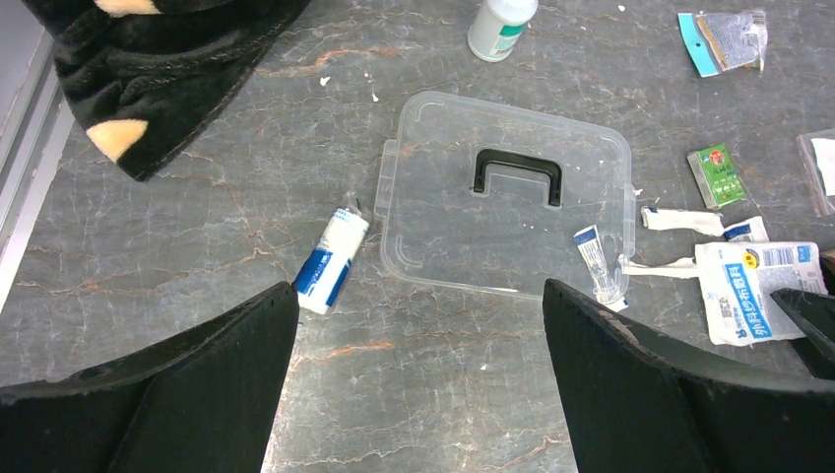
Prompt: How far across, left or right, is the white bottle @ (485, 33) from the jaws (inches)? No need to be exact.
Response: 2 inches to the right, approximately.

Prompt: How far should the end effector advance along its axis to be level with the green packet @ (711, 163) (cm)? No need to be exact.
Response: It's 24 centimeters.

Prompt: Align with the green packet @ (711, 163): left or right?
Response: I'm going with right.

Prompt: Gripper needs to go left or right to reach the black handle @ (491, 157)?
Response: Right for the black handle @ (491, 157).

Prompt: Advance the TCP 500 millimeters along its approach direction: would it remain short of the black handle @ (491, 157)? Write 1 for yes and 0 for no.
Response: 0

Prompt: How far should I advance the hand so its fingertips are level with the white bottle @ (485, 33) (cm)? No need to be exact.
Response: That'd be 30 centimeters.

